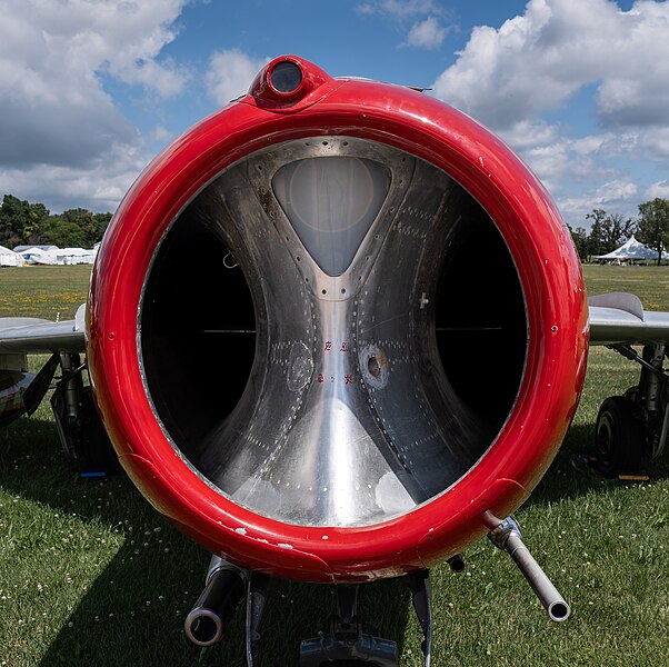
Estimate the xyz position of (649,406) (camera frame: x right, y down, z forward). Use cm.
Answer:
(220, 51, 470)

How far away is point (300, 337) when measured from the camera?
2398 mm

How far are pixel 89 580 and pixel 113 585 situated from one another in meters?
0.14

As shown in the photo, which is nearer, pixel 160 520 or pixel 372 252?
pixel 372 252

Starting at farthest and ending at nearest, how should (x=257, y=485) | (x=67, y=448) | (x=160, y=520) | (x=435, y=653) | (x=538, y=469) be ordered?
(x=67, y=448), (x=160, y=520), (x=435, y=653), (x=257, y=485), (x=538, y=469)

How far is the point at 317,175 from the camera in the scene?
2188 millimetres

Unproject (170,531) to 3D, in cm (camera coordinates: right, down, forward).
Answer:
(-92, 111, 375)

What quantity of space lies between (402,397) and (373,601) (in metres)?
1.07

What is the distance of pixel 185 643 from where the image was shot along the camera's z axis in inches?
105

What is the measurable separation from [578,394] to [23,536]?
3317 mm

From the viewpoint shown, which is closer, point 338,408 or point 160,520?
point 338,408

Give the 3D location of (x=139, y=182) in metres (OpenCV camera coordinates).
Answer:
(-0.50, -0.39, 1.72)

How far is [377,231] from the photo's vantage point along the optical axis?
2.31 meters

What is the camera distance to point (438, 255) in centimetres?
246

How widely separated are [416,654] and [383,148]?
75.5 inches

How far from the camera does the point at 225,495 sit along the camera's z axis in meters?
1.69

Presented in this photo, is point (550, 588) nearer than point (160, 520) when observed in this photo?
Yes

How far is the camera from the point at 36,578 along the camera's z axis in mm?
3264

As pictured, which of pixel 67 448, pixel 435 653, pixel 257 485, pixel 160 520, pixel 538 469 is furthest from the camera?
pixel 67 448

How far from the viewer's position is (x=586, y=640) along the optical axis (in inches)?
107

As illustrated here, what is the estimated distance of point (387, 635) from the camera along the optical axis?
270 centimetres

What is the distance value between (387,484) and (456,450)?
29 cm

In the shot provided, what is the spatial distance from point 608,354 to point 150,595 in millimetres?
10685
